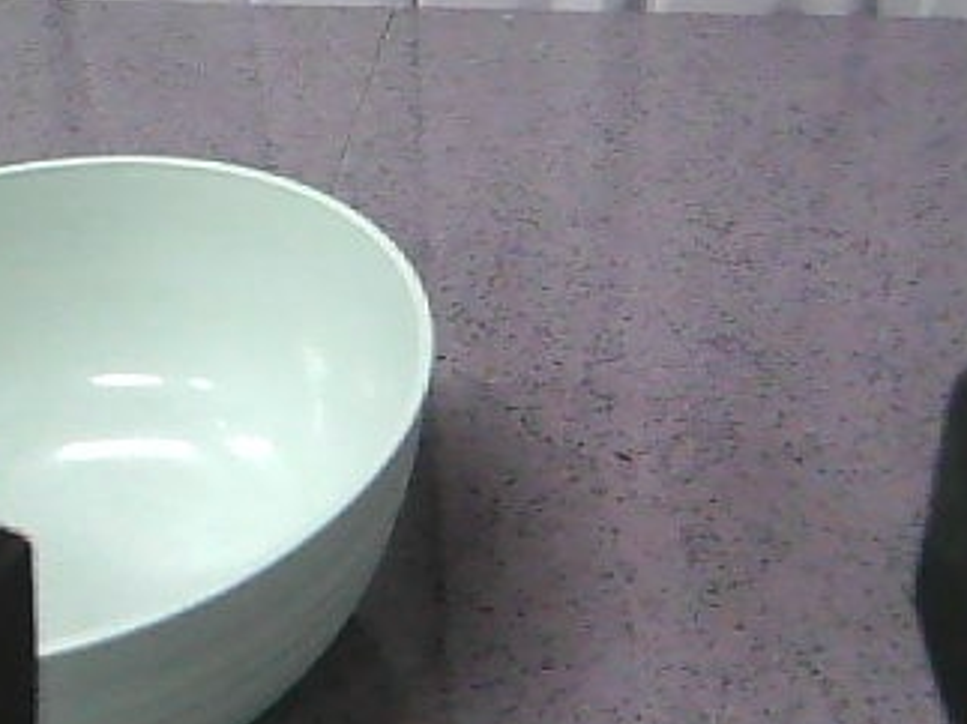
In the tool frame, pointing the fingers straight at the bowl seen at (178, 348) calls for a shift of 8.5 centimetres to the left and 14.7 centimetres down.
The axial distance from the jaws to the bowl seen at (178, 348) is 30.6 centimetres.
